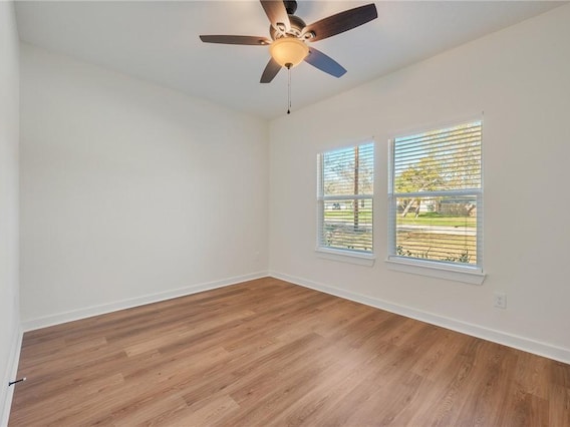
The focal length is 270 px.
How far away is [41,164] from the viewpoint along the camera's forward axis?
107 inches

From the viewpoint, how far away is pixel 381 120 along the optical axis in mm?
3193

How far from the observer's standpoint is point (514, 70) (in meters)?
2.28

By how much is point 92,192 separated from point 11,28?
1491mm

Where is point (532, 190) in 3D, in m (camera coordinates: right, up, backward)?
(2.07, 0.19, -2.20)

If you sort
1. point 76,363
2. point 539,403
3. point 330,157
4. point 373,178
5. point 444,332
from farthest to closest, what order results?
point 330,157 → point 373,178 → point 444,332 → point 76,363 → point 539,403

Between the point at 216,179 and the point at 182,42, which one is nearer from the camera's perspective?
the point at 182,42

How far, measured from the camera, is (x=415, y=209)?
9.61 feet

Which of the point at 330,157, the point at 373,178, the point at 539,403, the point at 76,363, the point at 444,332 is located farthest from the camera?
the point at 330,157

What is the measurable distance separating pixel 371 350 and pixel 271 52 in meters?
2.54

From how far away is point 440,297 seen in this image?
272cm

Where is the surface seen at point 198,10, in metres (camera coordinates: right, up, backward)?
(-0.69, 1.63, -2.17)

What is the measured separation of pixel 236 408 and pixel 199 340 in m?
0.96

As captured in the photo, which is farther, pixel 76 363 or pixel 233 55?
pixel 233 55

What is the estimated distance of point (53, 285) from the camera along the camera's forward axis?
277cm

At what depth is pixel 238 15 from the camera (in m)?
2.20

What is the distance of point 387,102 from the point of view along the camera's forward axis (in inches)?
123

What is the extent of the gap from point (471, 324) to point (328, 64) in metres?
2.72

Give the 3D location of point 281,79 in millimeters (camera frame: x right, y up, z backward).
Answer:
(-37, 1612, -3231)

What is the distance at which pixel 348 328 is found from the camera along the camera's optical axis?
2.66 m

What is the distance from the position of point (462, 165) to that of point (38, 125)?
4.17 m

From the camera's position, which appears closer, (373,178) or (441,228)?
(441,228)

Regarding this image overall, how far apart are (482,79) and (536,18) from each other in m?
0.52
